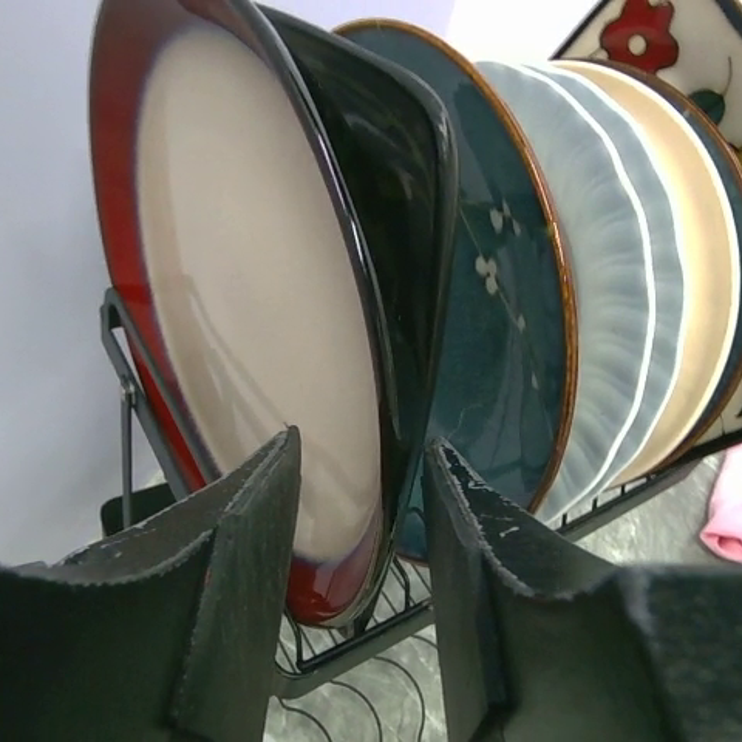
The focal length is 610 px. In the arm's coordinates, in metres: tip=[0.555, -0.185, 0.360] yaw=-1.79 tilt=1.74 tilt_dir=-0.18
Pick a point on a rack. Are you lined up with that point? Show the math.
Rack: at (313, 656)
Where the gripper would land if lowered vertically: (360, 446)
Gap right in the picture ≈ 0.002 m
Gap up in the picture ≈ -0.010 m
Picture right, in the arm's axes = (cos(yaw), sin(yaw)) = (cos(-1.79), sin(-1.79)) = (-0.217, -0.976)
Picture up, in the arm's axes = (-sin(yaw), cos(yaw)) = (0.976, -0.217)
Move = gap right × picture right + gap up × picture up = 0.002 × (-0.217, -0.976) + (-0.010) × (0.976, -0.217) = (-0.010, 0.000) m
Target = tip + move = (0.555, -0.185) + (-0.010, 0.000) = (0.545, -0.185) m
Distance to move = √((-0.010)² + 0.000²) = 0.010 m
Lined up (within 0.02 m)? 0.010 < 0.02, so yes
